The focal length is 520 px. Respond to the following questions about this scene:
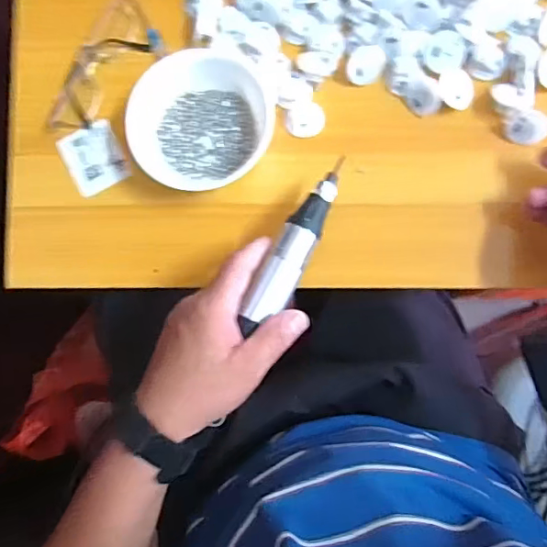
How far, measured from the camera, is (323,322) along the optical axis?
1.740 ft

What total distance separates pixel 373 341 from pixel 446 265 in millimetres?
123

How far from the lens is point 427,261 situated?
45.6 cm

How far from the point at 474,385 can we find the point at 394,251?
0.168 m

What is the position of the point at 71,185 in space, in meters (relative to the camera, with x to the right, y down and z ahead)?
(-0.183, -0.078, 0.489)

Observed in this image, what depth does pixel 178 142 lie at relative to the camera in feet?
1.544

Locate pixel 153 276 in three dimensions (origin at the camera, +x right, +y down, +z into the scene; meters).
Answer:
(-0.106, 0.004, 0.471)

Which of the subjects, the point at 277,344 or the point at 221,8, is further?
the point at 221,8

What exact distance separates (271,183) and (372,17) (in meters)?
0.168

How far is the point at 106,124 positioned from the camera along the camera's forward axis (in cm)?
49.4

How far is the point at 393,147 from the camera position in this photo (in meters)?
0.466

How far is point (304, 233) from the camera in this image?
404mm

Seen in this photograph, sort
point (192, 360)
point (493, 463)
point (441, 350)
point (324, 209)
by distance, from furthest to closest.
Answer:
point (441, 350), point (493, 463), point (324, 209), point (192, 360)

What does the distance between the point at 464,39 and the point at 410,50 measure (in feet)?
0.151

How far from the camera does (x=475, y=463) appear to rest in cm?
44.7

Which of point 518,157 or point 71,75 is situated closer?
point 518,157

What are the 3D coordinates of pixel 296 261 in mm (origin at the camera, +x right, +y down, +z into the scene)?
(18, -9, 402)

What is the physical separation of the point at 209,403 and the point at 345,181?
0.782ft

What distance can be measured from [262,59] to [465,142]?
0.194 metres

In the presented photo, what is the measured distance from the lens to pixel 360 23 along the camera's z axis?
0.469 metres

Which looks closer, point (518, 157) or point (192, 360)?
point (192, 360)

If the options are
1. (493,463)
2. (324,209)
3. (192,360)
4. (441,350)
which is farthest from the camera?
(441,350)

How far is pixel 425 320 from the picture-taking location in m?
0.501
